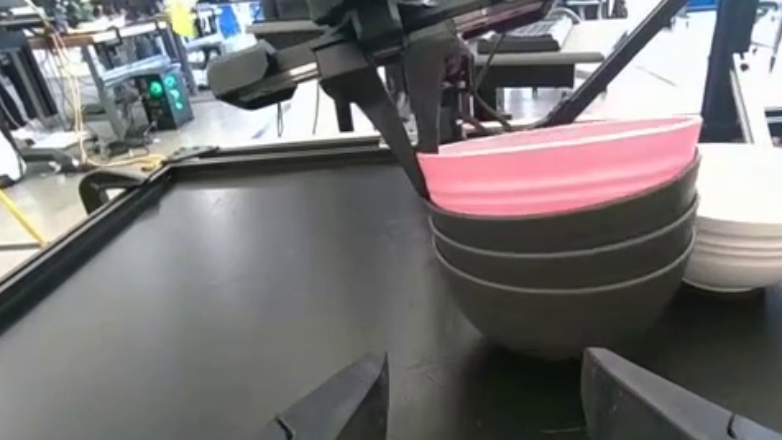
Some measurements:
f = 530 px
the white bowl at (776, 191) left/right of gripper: right
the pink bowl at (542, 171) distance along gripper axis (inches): 6
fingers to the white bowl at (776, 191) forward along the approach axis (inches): 12
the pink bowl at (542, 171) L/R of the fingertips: right
